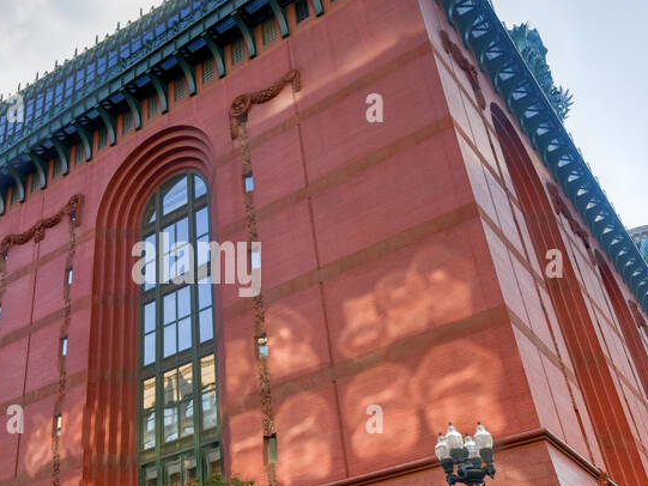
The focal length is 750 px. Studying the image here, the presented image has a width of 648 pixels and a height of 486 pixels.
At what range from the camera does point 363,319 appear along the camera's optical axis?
66.1 feet

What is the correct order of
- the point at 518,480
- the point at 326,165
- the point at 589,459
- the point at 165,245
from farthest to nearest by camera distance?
the point at 165,245 → the point at 326,165 → the point at 589,459 → the point at 518,480

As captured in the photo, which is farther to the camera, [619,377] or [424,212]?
[619,377]

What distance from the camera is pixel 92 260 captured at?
91.0 feet

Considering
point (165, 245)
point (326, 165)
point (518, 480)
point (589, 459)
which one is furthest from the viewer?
point (165, 245)

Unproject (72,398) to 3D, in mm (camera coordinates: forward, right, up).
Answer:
(24343, -8635, -5299)

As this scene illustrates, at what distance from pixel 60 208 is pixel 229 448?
15.3m

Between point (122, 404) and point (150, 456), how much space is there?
2.24 m

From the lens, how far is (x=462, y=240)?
20102mm

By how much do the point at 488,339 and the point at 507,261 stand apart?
3480 mm

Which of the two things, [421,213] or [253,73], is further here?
[253,73]

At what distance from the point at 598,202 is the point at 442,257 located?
24972 mm

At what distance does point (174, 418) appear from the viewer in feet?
76.8

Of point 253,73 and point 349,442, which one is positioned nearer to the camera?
point 349,442

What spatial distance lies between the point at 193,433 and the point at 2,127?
25.1 meters

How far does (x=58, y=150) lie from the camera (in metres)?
32.2

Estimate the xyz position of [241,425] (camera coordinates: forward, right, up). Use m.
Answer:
(20.23, -2.30, -5.05)

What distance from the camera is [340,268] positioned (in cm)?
2134

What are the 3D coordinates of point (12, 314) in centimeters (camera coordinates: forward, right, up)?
(2896, -1277, -285)

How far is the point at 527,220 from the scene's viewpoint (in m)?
30.9

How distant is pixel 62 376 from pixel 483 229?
592 inches

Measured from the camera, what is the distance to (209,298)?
25.0 meters

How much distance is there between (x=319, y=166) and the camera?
2368cm
